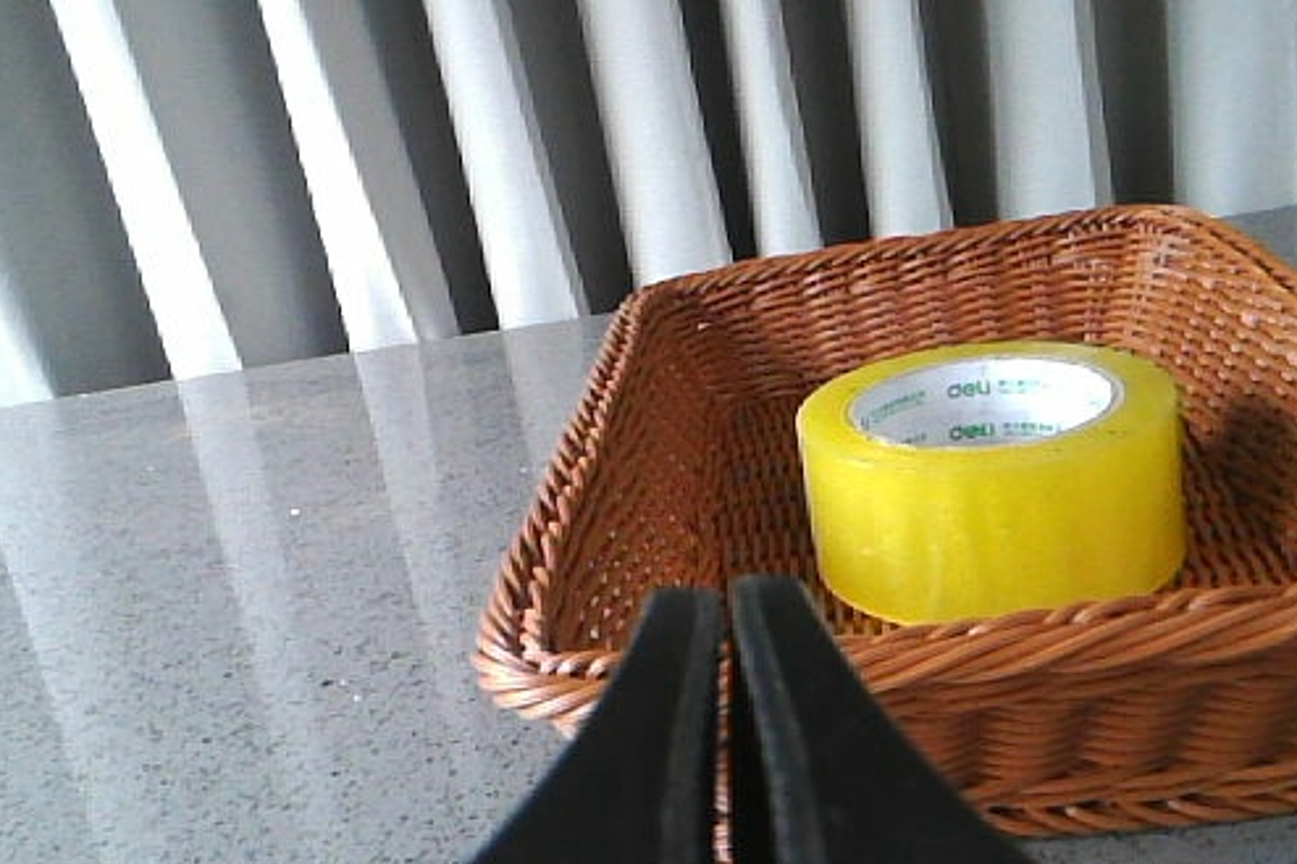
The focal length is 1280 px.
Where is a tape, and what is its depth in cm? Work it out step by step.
Pixel: (991, 479)
Opposite edges: (810, 504), (1180, 451)
Apparent size = √((1180 - 810)² + (504 - 451)²) = 374 px
Physical size ≈ 10.3 cm
Depth = focal length · physical size / apparent size = 1280 · 10.3 / 374 = 35.3 cm
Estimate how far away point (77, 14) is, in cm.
71.2
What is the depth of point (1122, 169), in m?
0.778
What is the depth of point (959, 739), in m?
0.267
